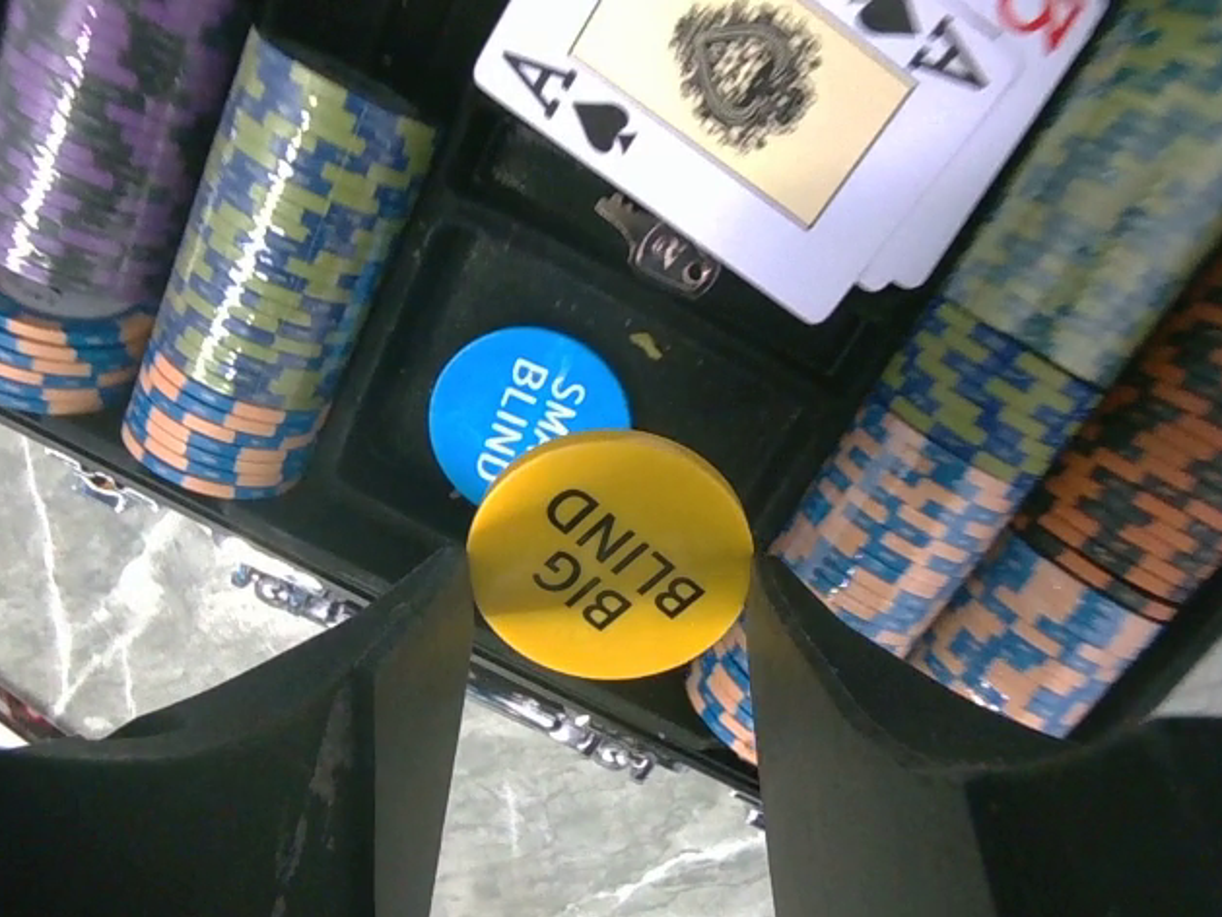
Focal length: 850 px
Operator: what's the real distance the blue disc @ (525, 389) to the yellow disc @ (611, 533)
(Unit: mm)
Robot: Around 69 mm
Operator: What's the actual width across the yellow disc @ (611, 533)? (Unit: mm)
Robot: Around 48 mm
